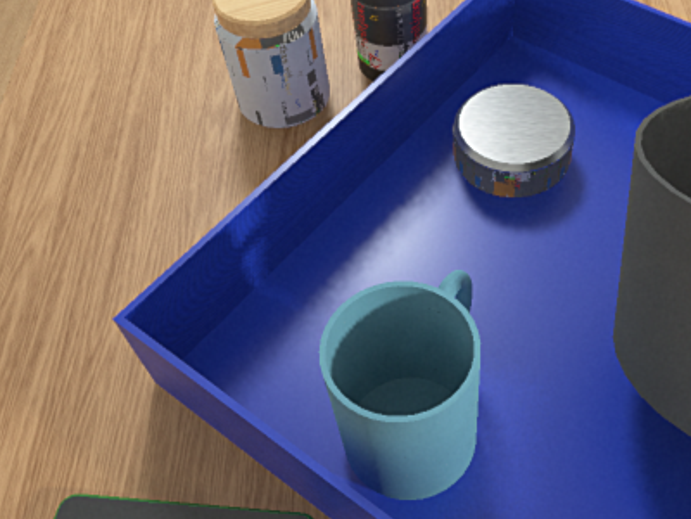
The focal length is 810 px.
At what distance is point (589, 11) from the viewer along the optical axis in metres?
0.592

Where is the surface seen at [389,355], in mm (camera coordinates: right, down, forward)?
(25, 55, 461)

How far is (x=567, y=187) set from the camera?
56.3 centimetres

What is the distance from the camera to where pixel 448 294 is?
399 mm

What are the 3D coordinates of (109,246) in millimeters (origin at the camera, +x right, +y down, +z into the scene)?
(-163, -9, 581)

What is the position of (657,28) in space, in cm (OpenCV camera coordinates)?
(22.2, -16.4, 56.1)

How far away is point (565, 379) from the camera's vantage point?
0.477m

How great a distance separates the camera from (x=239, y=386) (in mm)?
500

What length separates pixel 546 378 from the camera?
479 mm

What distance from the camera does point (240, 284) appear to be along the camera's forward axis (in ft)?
1.727

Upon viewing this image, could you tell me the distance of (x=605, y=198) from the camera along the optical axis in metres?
0.554

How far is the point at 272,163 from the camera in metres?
0.611
